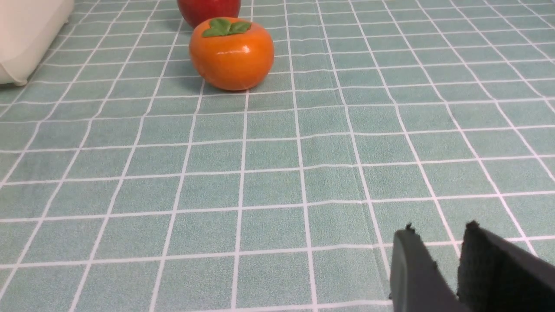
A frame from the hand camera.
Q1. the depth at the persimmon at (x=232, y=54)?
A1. 0.395 m

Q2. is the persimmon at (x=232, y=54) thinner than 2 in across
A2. No

